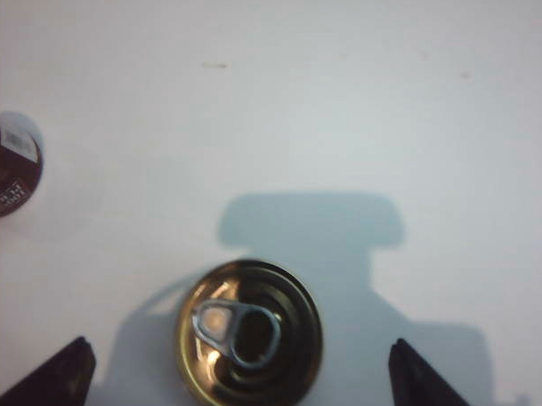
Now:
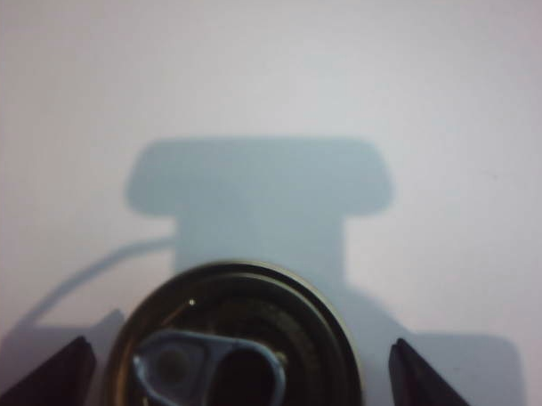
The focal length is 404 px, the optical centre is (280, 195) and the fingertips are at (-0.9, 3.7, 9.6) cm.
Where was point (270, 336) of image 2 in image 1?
[272, 306]
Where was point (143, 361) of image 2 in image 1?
[198, 315]
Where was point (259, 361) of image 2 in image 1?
[265, 319]
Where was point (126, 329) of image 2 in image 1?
[189, 296]
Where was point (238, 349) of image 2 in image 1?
[252, 310]
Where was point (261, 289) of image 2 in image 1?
[265, 277]
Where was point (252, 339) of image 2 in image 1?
[261, 306]
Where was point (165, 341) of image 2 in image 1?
[211, 305]
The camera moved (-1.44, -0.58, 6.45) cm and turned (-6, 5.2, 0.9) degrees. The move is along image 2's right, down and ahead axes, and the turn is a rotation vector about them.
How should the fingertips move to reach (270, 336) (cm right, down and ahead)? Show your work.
Match in image 1: (272, 306)
Lens distortion: small
Without the rotation = (272, 306) rotated by (6, -5.2, -0.9) degrees = (237, 262)
Shift in y = 262 - 336 = -74 px
Pixels from centre = 262 - 195 = 67 px
Depth = (focal length * move down - pixels from centre * move ahead) / shift = (404 * (-0.58) - 67 * 6.45) / (-74) = (-234.32 - 432.15) / (-74) = -666.47 / (-74) = 9.0 cm
Right of the camera = (x - centre x) * depth / focal length = (270 - 280) * 9.0 / 404 = -0.2 cm
Down from the camera = (y - centre y) * depth / focal length = (336 - 195) * 9.0 / 404 = 3.1 cm
From the fingertips = (right, down, depth) - fingertips = (-0.2, 3.1, 9.0) - (-0.9, 3.7, 9.6) = (0.7, -0.6, -0.6) cm
Would closing now pinch that exact spot? yes
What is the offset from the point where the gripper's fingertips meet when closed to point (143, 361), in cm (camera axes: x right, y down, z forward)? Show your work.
Match in image 1: (198, 315)
Lens distortion: small
Without the rotation = (198, 315) rotated by (6, -5.2, -0.9) degrees = (163, 274)
Shift in y = 274 - 361 = -87 px
Pixels from centre = 274 - 195 = 79 px
Depth = (focal length * move down - pixels from centre * move ahead) / shift = (404 * (-0.58) - 79 * 6.45) / (-87) = (-234.32 - 509.55) / (-87) = -743.87 / (-87) = 8.6 cm
Right of the camera = (x - centre x) * depth / focal length = (143 - 280) * 8.6 / 404 = -2.9 cm
Down from the camera = (y - centre y) * depth / focal length = (361 - 195) * 8.6 / 404 = 3.5 cm
From the fingertips = (right, down, depth) - fingertips = (-2.9, 3.5, 8.6) - (-0.9, 3.7, 9.6) = (-2.0, -0.2, -1.0) cm
Would closing now pinch that exact spot? yes
